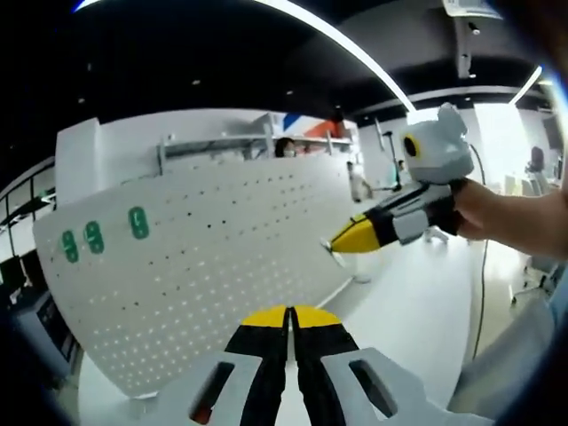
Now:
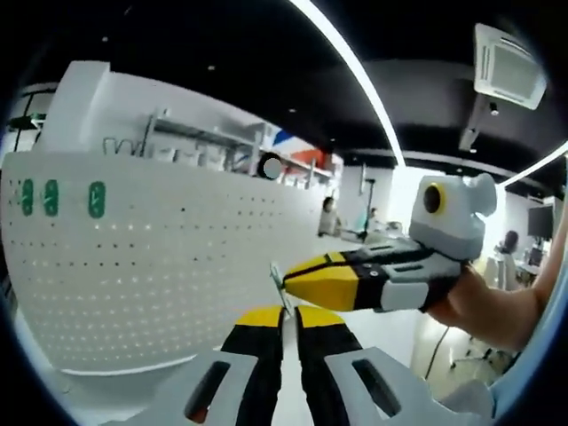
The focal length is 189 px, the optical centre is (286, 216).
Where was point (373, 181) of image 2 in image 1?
[390, 134]
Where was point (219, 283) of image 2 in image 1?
[272, 265]
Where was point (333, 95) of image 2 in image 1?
[321, 65]
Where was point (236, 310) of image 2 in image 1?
[295, 286]
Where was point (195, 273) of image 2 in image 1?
[248, 261]
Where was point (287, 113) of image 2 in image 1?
[285, 96]
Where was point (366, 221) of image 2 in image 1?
[396, 175]
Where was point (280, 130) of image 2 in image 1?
[285, 114]
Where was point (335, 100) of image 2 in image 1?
[326, 69]
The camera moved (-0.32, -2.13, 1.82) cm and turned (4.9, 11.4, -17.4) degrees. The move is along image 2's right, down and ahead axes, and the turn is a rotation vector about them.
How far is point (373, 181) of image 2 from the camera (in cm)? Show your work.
Same point in image 1: (390, 134)
Lens distortion: too large to triangulate
Depth by eye ≈ 199.4 cm
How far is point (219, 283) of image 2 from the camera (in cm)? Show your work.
Same point in image 1: (272, 265)
Lens distortion: too large to triangulate
Depth by eye ≈ 30.7 cm
